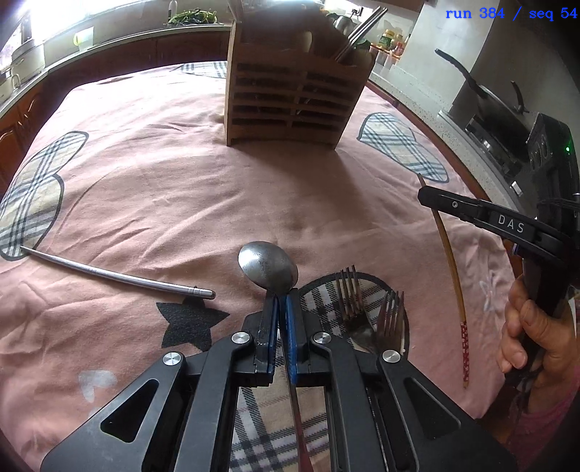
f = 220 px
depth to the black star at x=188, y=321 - 12.5 centimeters
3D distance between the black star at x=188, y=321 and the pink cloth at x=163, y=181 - 12.7 centimeters
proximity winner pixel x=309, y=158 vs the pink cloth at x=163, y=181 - The pink cloth at x=163, y=181
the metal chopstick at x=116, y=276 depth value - 12.3 centimeters
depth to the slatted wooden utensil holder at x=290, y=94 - 19.3 centimeters
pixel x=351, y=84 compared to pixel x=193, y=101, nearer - Pixel x=351, y=84
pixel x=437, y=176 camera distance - 29.8 centimeters
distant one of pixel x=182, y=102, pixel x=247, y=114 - Pixel x=182, y=102
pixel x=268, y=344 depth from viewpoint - 7.6 centimeters
